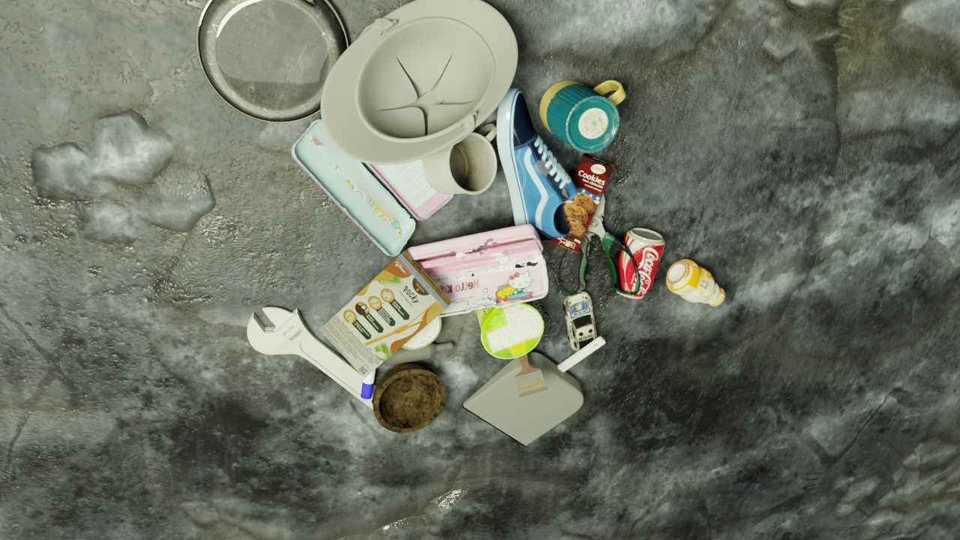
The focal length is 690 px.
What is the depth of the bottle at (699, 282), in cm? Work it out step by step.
Endpoints: (669, 267), (722, 302)
Physical size ≈ 10.9 cm
Size in pixels = √((722 − 669)² + (302 − 267)²) = 64 px
Distance = focal length × physical size / size in pixels = 690 × 10.9 / 64 = 117.5 cm
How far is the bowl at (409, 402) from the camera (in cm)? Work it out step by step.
Endpoints: (372, 397), (446, 397)
Physical size ≈ 12.1 cm
Size in pixels = 446 − 372 = 74 px
Distance = focal length × physical size / size in pixels = 690 × 12.1 / 74 = 112.8 cm
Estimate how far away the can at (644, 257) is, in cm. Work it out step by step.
Endpoints: (649, 228), (626, 297)
Physical size ≈ 11.7 cm
Size in pixels = √((649 − 626)² + (297 − 228)²) = 73 px
Distance = focal length × physical size / size in pixels = 690 × 11.7 / 73 = 110.6 cm
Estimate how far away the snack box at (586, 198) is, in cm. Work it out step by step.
Endpoints: (598, 159), (562, 246)
Physical size ≈ 14.6 cm
Size in pixels = √((598 − 562)² + (246 − 159)²) = 94 px
Distance = focal length × physical size / size in pixels = 690 × 14.6 / 94 = 107.2 cm
